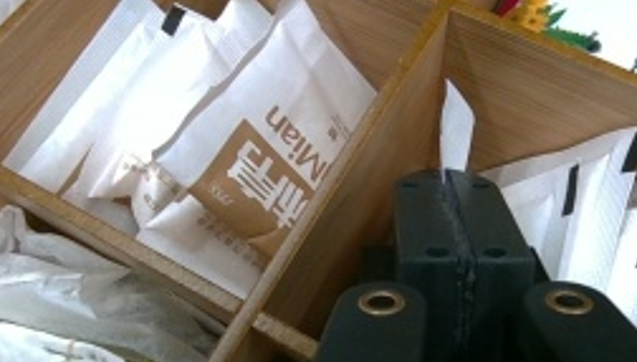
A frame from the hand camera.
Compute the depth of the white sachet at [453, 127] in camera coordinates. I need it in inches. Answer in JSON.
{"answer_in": 4.5}

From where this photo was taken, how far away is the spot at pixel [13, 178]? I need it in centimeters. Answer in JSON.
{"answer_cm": 10.3}

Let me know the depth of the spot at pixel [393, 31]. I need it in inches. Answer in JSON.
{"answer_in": 4.8}

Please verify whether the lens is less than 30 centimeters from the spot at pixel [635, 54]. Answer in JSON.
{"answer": true}

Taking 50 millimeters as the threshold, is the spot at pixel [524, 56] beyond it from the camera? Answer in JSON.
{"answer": true}

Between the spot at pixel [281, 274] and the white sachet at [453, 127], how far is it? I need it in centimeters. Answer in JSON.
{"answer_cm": 5.1}

